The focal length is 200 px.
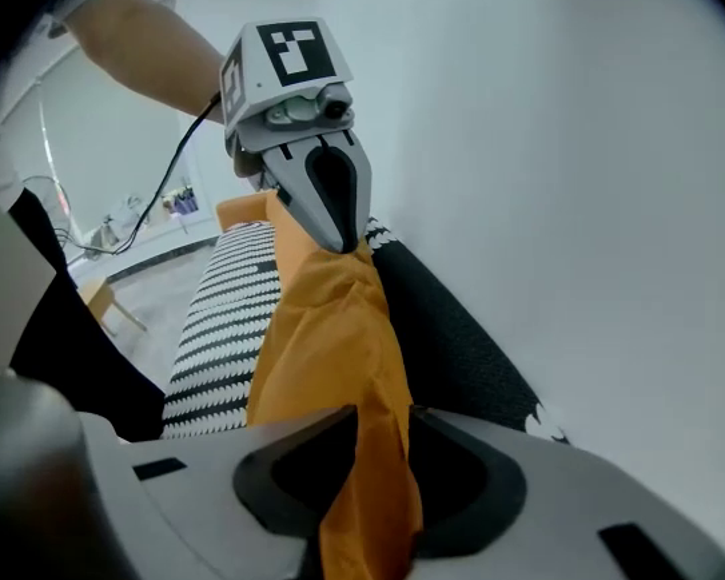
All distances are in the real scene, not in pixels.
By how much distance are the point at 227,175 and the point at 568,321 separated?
216.7cm

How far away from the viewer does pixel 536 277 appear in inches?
6.44

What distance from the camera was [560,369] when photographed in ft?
0.46

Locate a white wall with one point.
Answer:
(600,159)

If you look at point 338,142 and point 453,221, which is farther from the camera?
point 453,221

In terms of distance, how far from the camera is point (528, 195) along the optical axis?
0.15m

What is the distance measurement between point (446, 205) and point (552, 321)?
21.1 cm

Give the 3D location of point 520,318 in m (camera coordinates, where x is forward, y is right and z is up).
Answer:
(0.189, 0.180, -0.031)

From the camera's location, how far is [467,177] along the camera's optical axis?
222 mm

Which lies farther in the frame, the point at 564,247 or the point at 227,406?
the point at 227,406

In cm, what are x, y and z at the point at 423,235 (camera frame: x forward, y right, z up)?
(34.5, 10.8, 9.8)

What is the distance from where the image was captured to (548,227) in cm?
14.2

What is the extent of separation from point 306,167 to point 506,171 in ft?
0.66

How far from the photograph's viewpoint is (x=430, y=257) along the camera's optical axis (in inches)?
13.28

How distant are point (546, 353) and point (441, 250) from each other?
0.21 m

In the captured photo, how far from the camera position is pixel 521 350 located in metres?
0.19

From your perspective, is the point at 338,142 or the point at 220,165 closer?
the point at 338,142

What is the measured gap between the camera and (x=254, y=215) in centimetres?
117.7
